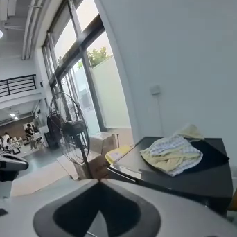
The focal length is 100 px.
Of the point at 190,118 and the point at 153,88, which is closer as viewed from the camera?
the point at 190,118

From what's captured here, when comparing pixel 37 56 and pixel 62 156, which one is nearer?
pixel 62 156

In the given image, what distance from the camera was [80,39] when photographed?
1781mm

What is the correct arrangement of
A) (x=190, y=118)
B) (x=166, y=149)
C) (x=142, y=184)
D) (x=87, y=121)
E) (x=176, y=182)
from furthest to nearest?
(x=87, y=121), (x=190, y=118), (x=166, y=149), (x=142, y=184), (x=176, y=182)

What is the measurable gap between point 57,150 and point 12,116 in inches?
126.90

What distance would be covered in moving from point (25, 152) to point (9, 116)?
201.9 cm

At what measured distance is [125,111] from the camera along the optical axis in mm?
1774

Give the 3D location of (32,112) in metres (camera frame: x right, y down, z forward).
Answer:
(-4.434, -0.403, 4.309)

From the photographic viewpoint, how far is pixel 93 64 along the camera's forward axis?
1.970 m

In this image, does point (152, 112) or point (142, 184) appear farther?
point (152, 112)

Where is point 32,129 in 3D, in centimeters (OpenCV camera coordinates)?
(-413.5, 45.8, 401.8)

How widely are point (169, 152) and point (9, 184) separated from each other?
3214mm

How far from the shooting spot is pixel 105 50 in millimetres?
1686

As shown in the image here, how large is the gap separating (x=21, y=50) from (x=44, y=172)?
5286 millimetres

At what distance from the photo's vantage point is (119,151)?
137.0cm

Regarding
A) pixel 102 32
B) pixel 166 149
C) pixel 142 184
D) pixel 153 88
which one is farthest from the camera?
pixel 102 32

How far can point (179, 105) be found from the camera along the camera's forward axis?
921 mm

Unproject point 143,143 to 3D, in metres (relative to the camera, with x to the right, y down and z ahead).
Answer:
(0.201, 0.195, 0.806)

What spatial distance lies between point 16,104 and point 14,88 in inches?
30.67

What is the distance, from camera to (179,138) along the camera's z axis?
587mm

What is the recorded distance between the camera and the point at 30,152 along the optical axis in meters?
3.513

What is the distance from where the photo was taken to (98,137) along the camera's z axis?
1.719 m

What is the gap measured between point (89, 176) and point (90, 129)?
1.507m
